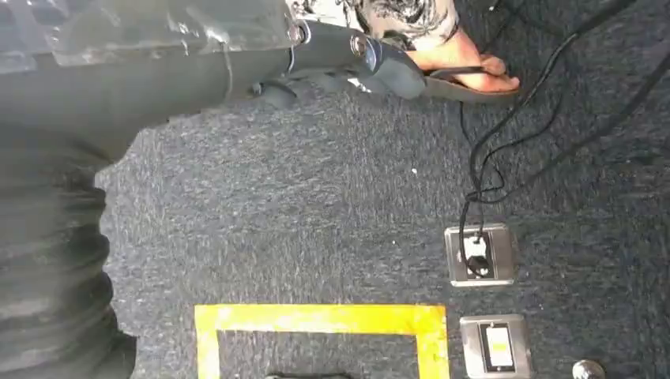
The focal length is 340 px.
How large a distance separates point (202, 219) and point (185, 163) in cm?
14.9

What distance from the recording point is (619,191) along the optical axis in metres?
0.584

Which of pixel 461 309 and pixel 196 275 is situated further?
pixel 196 275

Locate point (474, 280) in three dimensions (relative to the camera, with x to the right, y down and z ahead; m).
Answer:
(0.255, 0.172, 0.641)

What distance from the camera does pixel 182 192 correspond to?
83.1 cm

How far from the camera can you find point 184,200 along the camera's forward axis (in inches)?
32.67

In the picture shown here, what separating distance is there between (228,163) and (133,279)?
40.7 cm

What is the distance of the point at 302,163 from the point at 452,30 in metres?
0.389

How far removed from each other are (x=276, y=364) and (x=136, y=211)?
526mm

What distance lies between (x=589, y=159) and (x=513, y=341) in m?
0.358

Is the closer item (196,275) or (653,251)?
(653,251)

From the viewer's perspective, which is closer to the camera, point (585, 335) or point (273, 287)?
point (585, 335)

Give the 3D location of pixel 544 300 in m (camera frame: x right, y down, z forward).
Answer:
(0.370, 0.199, 0.607)

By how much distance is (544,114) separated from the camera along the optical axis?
24.45 inches

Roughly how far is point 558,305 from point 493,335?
12.7cm

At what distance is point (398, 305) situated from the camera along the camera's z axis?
26.75 inches

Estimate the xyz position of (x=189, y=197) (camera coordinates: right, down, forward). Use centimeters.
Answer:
(-36.9, 1.6, 82.6)

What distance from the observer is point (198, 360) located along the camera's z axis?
0.808m

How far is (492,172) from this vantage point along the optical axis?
25.20 inches

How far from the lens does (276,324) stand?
75.2 cm

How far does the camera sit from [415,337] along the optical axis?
668 mm
